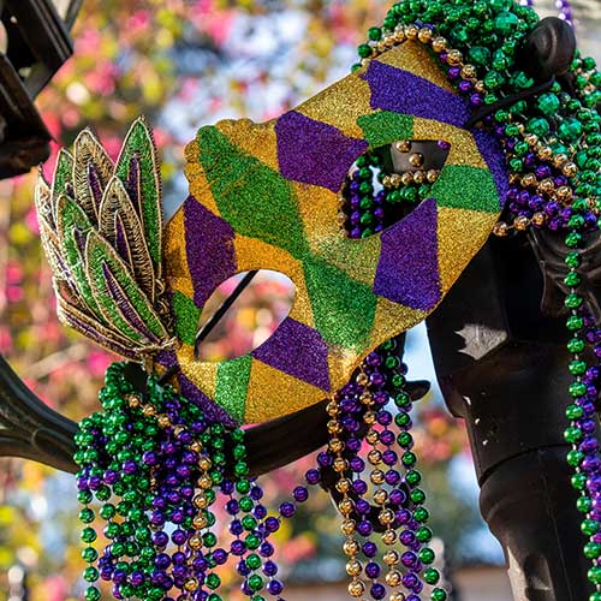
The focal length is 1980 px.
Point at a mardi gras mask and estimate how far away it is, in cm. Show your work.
Position in the image: (277, 233)
Edge pixels: (64, 302), (500, 165)
Size in the image = √((500 - 64)² + (302 - 165)²) = 457 px
True size ≈ 23.8 cm
Depth = focal length · true size / size in the image = 1980 · 23.8 / 457 = 103.1 cm
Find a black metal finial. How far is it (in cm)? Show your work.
Position in the image: (548, 49)
Edge pixels: (534, 79), (564, 21)
Size in the image = √((564 - 534)² + (79 - 21)²) = 65 px
True size ≈ 3.5 cm
Depth = focal length · true size / size in the image = 1980 · 3.5 / 65 = 106.6 cm
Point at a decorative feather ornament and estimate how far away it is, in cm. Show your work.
Position in the image: (107, 243)
Edge pixels: (88, 130), (124, 356)
Size in the image = √((124 - 88)² + (356 - 130)²) = 229 px
True size ≈ 11.9 cm
Depth = focal length · true size / size in the image = 1980 · 11.9 / 229 = 102.9 cm
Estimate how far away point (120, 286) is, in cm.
101.9
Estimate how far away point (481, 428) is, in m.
1.074
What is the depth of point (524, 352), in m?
1.054
